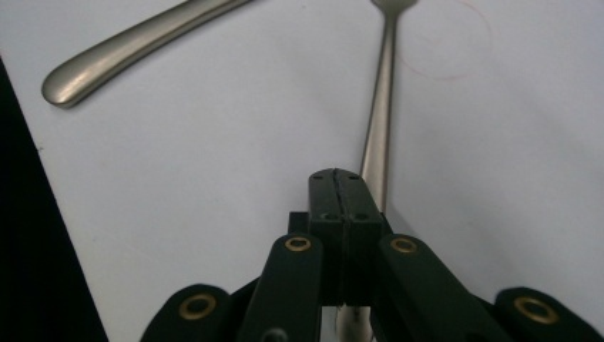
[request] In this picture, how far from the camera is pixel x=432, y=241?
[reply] About 10.6 centimeters
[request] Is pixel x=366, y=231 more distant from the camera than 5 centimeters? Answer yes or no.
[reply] Yes
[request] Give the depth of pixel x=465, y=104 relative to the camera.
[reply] About 11.8 centimeters
